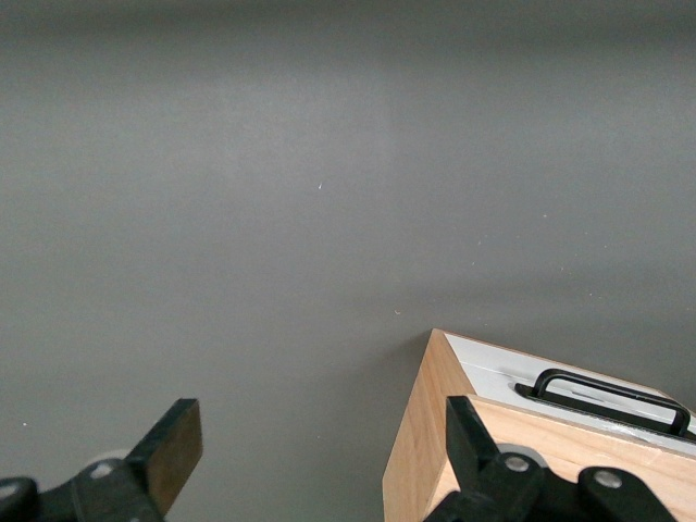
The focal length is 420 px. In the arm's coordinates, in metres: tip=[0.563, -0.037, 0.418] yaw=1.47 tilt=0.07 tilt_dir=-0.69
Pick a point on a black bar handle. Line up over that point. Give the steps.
Black bar handle: at (537, 392)
Where the gripper would land: (355, 266)
Offset right in the picture ≈ 0.193 m
Offset up in the picture ≈ -0.113 m
Picture right, in the arm's axes = (cos(yaw), sin(yaw)) = (cos(1.47), sin(1.47)) = (0.101, 0.995)
Picture up, in the arm's axes = (-sin(yaw), cos(yaw)) = (-0.995, 0.101)
Move = offset right · picture right + offset up · picture up = 0.193 · (0.101, 0.995) + (-0.113) · (-0.995, 0.101) = (0.132, 0.181) m
Target = tip + move = (0.563, -0.037) + (0.132, 0.181) = (0.695, 0.144) m
Length of the move = √(0.132² + 0.181²) = 0.224 m
Lined up before the move (within 0.02 m)? 0.224 ≥ 0.02, so no
